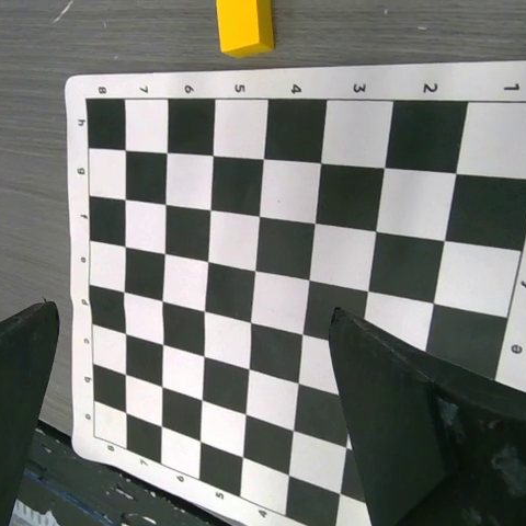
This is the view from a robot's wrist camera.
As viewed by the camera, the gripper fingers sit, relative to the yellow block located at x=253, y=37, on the left.
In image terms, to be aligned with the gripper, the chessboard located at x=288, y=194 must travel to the left.
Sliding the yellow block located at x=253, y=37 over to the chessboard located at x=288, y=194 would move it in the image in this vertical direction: down.
